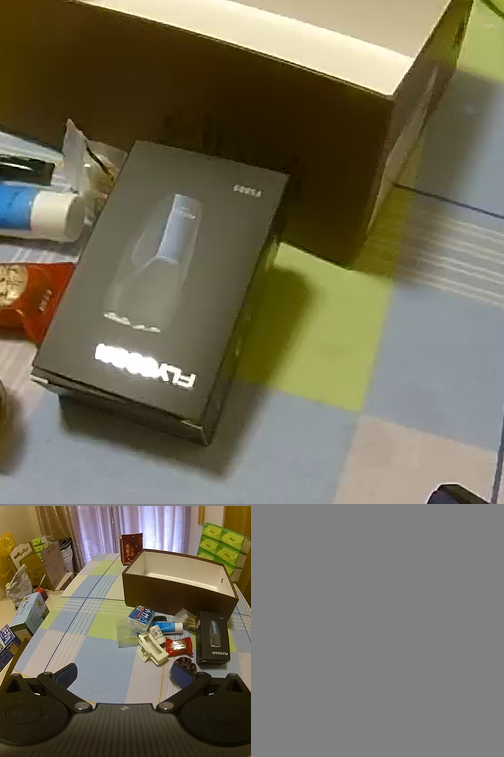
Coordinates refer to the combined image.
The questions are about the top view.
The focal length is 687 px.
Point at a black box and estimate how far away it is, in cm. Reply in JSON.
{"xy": [165, 287], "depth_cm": 29.5}
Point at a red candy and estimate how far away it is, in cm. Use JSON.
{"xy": [1, 292], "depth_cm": 32.9}
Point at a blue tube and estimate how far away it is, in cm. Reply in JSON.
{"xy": [18, 208], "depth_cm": 37.1}
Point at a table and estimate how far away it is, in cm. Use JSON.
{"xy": [460, 333], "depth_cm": 35.8}
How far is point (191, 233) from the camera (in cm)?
30.5
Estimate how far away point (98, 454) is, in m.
0.307
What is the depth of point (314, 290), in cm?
37.2
